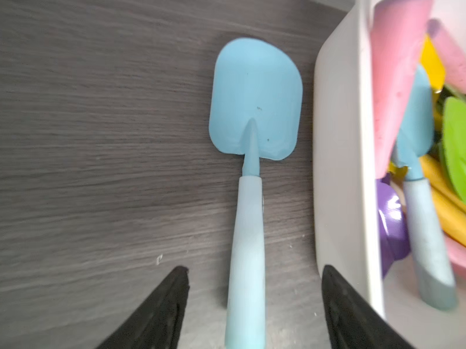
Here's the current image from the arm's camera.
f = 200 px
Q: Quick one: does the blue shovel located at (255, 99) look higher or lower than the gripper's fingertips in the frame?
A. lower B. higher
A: B
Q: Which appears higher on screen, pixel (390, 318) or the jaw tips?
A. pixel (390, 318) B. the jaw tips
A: B
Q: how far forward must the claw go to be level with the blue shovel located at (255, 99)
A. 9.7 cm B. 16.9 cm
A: A
